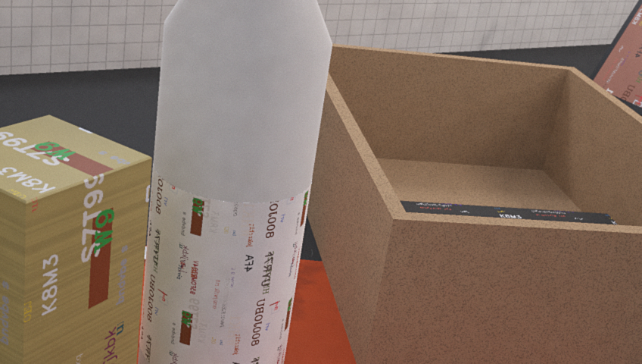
[INFO] the spot at pixel (30, 160) z-depth (cm): 40
[INFO] the spot at pixel (317, 130) distance to camera (cm): 49
[INFO] proximity winner the spot at pixel (559, 246) vs the spot at pixel (235, 127): spot at pixel (235, 127)
[INFO] depth offset the spot at pixel (621, 221) relative to the spot at pixel (2, 225) (cm): 47
[INFO] the spot at pixel (94, 211) z distance from camera (cm): 40
[INFO] distance the spot at pixel (559, 246) to the spot at pixel (621, 221) (cm): 29
[INFO] the spot at pixel (30, 160) → the spot at pixel (94, 211) length (cm): 4
